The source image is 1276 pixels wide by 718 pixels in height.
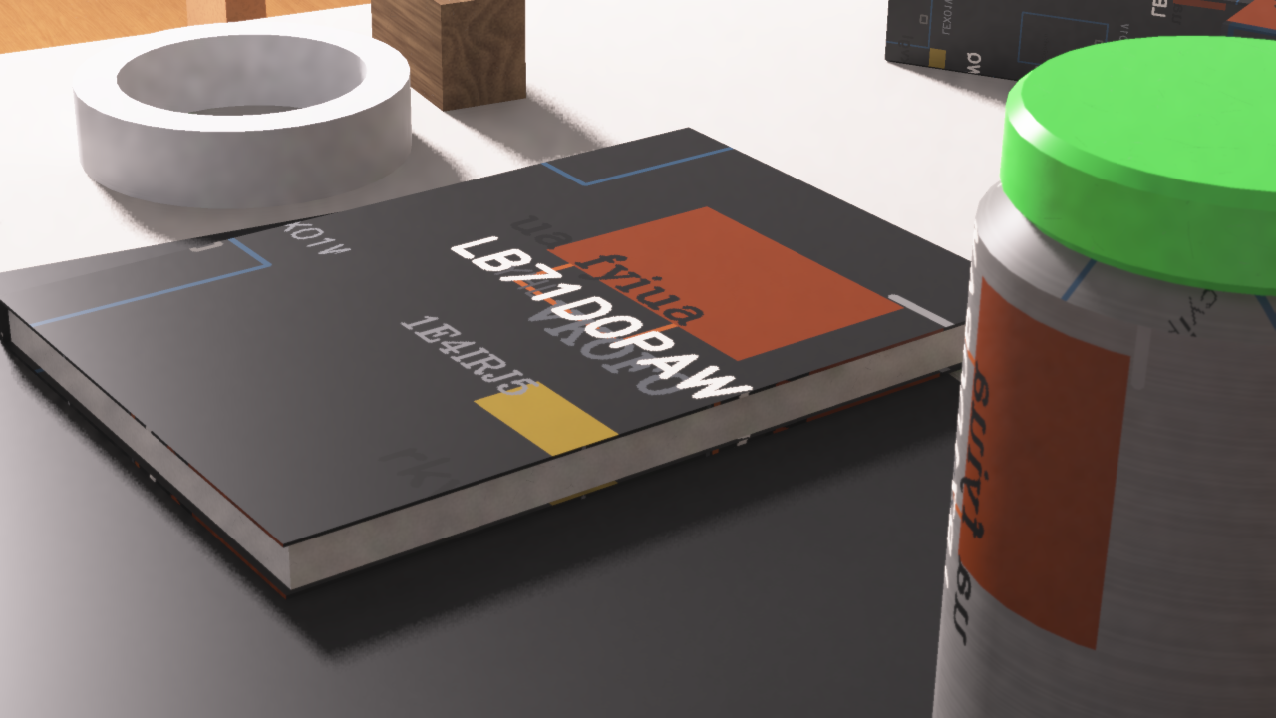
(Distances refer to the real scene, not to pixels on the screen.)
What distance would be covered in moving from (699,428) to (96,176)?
244mm

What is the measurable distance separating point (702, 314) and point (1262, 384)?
27.8 centimetres

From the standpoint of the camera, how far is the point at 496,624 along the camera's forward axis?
18.91 inches

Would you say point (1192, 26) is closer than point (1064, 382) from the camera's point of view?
No

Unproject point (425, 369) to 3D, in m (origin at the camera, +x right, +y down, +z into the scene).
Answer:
(-0.050, 0.002, 0.555)

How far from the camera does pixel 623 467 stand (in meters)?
0.534

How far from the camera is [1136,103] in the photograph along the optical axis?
340mm

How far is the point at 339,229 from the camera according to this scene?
63.1 cm

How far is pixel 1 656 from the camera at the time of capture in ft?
1.532

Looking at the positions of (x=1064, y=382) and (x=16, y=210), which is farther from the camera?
(x=16, y=210)

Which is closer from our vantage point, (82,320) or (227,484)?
(227,484)

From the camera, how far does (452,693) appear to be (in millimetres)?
458

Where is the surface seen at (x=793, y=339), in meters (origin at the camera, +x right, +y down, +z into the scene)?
(0.038, -0.005, 0.574)

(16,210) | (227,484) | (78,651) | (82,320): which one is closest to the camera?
(78,651)

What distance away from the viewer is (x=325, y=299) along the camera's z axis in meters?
0.590

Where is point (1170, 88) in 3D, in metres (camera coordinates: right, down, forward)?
(0.079, -0.040, 0.346)

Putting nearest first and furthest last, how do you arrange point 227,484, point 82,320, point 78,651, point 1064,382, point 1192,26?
1. point 1064,382
2. point 78,651
3. point 227,484
4. point 82,320
5. point 1192,26

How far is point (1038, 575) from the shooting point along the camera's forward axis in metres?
0.345

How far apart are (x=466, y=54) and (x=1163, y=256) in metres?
0.464

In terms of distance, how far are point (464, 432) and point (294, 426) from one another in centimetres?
3.8

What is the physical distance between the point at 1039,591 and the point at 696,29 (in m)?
0.520

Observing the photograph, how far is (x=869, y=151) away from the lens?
28.88 inches

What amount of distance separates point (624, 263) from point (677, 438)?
0.085 m
